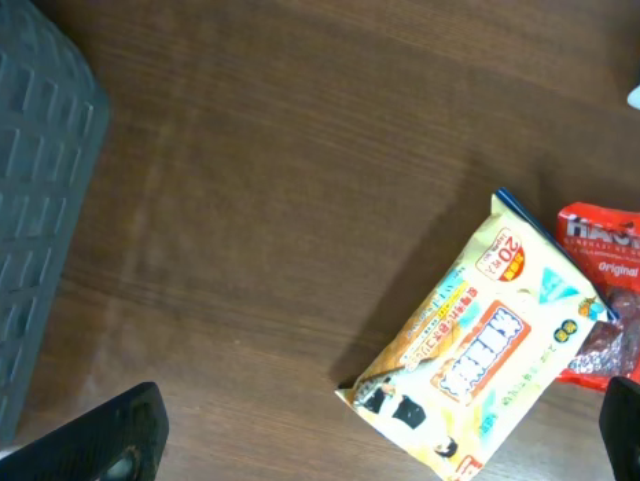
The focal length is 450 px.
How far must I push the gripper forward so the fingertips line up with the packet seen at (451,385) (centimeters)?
19.3 centimeters

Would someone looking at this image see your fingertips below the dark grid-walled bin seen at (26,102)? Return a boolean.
true

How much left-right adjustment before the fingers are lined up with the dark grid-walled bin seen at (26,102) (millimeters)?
left: 193 millimeters

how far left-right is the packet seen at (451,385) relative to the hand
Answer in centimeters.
right: 5.0 centimeters

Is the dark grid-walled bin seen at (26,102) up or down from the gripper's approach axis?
up

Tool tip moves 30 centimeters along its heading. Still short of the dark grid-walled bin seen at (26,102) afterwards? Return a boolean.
false

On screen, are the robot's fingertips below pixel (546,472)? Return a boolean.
false

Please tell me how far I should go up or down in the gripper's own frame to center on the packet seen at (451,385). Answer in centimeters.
down: 17.5 centimeters

